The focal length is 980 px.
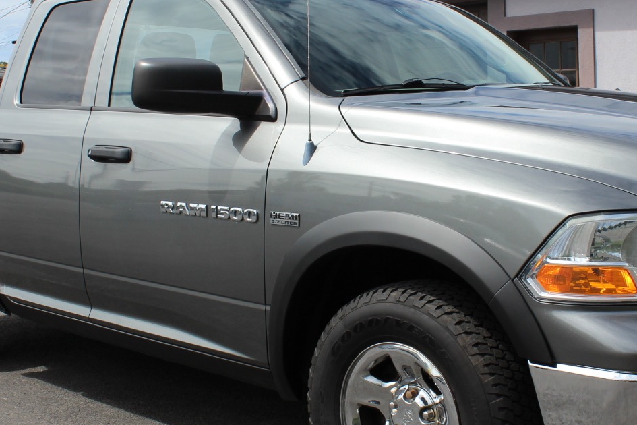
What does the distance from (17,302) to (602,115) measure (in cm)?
294

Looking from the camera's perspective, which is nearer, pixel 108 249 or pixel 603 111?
pixel 603 111

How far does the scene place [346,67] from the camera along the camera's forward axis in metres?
3.77

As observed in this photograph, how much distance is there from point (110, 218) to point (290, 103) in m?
1.03

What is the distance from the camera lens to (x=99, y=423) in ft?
14.9

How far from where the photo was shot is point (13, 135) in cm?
467

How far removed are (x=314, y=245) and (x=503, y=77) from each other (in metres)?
1.41

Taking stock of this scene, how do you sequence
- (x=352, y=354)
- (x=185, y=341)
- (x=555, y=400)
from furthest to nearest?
(x=185, y=341) > (x=352, y=354) > (x=555, y=400)

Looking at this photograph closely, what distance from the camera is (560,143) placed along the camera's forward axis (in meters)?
2.93

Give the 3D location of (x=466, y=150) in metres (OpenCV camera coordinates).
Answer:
(0.46, -0.19, 3.04)

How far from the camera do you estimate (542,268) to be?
2777 millimetres

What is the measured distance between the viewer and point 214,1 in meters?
4.03

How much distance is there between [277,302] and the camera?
11.5 ft

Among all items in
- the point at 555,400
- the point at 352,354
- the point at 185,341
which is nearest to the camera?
the point at 555,400

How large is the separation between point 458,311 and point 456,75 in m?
1.41

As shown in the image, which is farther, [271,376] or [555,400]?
[271,376]

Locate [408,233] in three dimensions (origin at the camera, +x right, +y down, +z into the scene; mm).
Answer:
(282, 66, 3050)

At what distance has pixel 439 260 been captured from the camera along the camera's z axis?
2.97m

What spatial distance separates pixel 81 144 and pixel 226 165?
3.10ft

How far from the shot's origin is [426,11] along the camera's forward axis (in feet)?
15.1

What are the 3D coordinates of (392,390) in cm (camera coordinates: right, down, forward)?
(24, 58, 321)

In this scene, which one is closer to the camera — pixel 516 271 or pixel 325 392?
pixel 516 271

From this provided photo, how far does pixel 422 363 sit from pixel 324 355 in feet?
1.28
